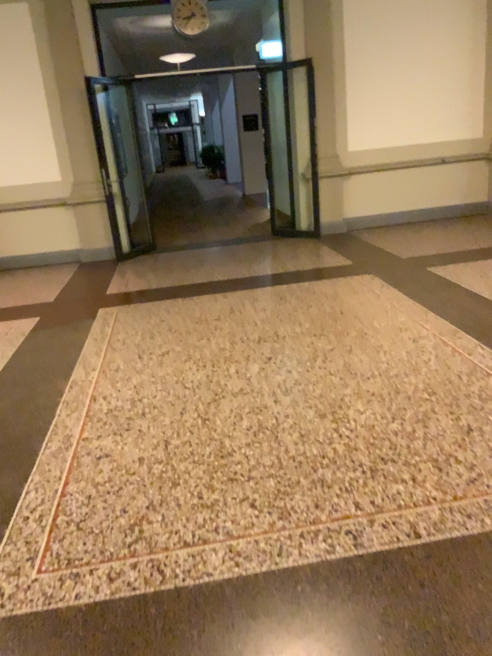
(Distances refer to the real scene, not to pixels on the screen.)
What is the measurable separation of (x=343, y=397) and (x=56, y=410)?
169cm

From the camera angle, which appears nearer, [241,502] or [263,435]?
[241,502]

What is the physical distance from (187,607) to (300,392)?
1.58 meters

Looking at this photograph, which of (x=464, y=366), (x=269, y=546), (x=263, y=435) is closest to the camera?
(x=269, y=546)

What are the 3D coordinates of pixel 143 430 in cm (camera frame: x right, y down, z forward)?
(-54, 59, 293)

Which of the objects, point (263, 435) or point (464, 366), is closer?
point (263, 435)

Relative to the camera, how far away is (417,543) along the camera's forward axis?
196 centimetres

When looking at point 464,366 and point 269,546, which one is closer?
point 269,546

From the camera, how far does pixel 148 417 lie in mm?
3062

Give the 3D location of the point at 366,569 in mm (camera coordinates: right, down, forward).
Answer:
(414, 846, 1871)

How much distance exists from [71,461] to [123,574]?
882mm

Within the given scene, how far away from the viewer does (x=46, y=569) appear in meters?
2.01

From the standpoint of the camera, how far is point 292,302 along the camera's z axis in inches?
189

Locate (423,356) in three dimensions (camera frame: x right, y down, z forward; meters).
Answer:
(1.14, 0.23, 3.52)

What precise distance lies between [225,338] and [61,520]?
2.08 meters

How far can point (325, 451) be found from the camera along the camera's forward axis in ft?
8.44

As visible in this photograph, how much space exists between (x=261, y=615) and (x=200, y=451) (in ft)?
3.39

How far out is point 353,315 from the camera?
4.40m

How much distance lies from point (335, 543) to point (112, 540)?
0.85 metres

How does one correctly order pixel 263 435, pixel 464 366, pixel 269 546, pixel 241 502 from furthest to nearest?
1. pixel 464 366
2. pixel 263 435
3. pixel 241 502
4. pixel 269 546

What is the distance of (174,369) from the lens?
3.68 m

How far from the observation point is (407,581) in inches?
71.0

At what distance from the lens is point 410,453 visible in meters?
2.49
